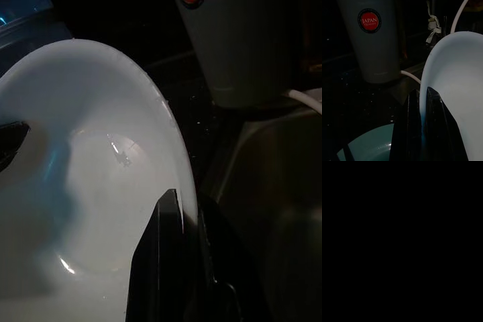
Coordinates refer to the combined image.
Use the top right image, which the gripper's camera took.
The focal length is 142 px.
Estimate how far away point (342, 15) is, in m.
0.296
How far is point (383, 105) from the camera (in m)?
0.306
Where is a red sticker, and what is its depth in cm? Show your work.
Pixel: (370, 21)
Edges: (369, 8), (369, 32)
Apparent size = 32 - 8 = 24 px
Physical size: about 4.6 cm
Depth = focal length * physical size / apparent size = 142 * 4.6 / 24 = 27.2 cm
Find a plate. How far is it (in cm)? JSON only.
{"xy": [477, 87], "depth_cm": 15.0}
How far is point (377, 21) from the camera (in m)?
0.297
